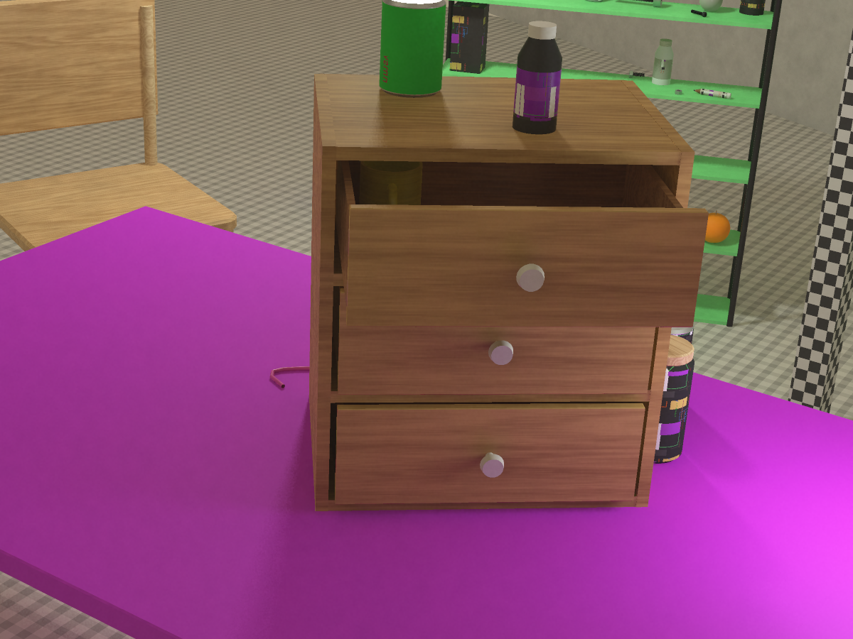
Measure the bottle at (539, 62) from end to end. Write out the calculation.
Actual size: about 12.1 cm
Opposite edges: (534, 134), (542, 21)
Size in the image = sqrt((542 - 534)^2 + (134 - 21)^2) = 113 px
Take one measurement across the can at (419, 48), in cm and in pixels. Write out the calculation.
Actual size: about 7.3 cm
Opposite edges: (380, 47), (443, 49)
Size in the image = sqrt((443 - 380)^2 + (49 - 47)^2) = 63 px
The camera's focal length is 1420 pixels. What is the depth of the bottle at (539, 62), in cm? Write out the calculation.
Depth = focal length * actual size / size in the image = 1420 * 12.1 / 113 = 152.1 cm
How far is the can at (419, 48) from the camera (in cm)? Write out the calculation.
Depth = focal length * actual size / size in the image = 1420 * 7.3 / 63 = 164.5 cm
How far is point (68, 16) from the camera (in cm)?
299.5
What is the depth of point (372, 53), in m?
6.114
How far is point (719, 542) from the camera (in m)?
1.644
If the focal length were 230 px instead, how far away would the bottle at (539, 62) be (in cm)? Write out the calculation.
Depth = focal length * actual size / size in the image = 230 * 12.1 / 113 = 24.6 cm
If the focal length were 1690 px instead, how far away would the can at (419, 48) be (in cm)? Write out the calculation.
Depth = focal length * actual size / size in the image = 1690 * 7.3 / 63 = 195.8 cm
